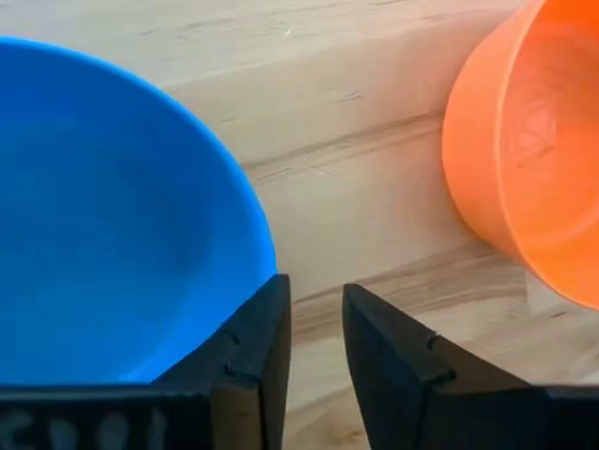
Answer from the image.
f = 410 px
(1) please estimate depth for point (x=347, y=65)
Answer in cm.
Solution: 14.8 cm.
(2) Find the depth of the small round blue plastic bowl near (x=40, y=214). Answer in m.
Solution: 0.128 m.
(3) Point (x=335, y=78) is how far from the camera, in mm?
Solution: 148 mm.
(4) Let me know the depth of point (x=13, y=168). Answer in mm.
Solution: 123 mm.
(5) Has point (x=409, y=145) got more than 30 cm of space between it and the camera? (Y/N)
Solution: N.
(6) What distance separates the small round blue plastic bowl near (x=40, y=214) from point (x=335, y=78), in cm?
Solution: 11.2 cm.
